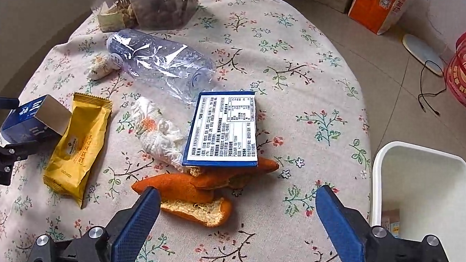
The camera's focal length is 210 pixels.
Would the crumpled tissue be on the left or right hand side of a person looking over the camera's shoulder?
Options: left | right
left
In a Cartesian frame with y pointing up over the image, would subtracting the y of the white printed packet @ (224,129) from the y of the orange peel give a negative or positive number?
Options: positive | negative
negative
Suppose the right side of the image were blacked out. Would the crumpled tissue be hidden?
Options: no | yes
no
